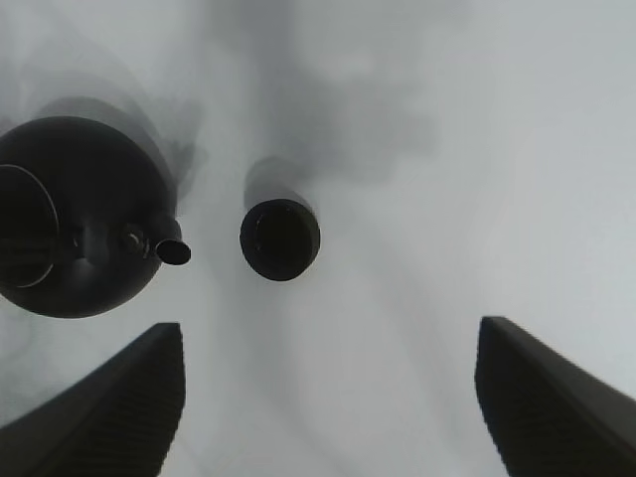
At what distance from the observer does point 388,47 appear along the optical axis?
0.285m

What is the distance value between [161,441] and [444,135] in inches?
9.60

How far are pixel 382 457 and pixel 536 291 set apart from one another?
5.96 inches

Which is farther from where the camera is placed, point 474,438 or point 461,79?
point 461,79

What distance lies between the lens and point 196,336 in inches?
14.43

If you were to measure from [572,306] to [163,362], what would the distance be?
0.813 ft

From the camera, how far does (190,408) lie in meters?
0.089

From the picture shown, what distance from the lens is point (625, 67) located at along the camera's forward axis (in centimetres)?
24.9

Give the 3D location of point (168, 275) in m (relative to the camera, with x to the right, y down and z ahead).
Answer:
(-0.110, 0.040, 0.367)

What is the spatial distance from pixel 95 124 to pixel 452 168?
212 millimetres

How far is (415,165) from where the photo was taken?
0.957ft

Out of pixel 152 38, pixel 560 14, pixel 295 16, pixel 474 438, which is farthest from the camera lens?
pixel 152 38

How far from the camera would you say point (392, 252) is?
0.306 meters

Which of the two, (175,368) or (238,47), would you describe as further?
(238,47)

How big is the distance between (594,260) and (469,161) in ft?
0.277

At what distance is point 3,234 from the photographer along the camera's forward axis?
0.798ft

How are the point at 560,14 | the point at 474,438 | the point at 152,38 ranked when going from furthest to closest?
1. the point at 152,38
2. the point at 560,14
3. the point at 474,438

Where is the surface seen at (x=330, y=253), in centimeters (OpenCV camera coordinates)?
(0.8, 2.1, 32.0)

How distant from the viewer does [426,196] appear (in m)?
0.293

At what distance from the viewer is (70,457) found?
68 mm

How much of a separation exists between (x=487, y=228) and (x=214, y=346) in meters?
0.218

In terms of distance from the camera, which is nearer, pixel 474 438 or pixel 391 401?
pixel 474 438

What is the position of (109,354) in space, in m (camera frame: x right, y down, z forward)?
(-0.166, 0.106, 0.400)
